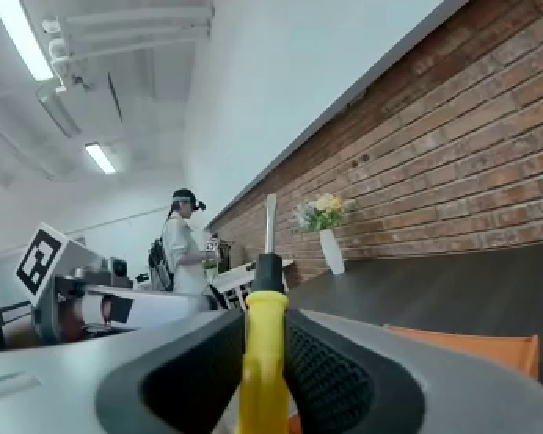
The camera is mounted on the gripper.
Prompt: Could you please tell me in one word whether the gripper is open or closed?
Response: Closed

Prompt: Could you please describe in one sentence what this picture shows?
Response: A gripper holds a yellow and black screwdriver upright in a room with a brick wall, a white vase of flowers, and a person wearing a headset and a backpack in the background.

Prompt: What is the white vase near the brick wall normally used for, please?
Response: It is normally used for holding and displaying flowers.

Prompt: Which is at a greater distance from the camera, the spot seen at [264, 406] or pixel [355, 165]?
Response: Pixel [355, 165]

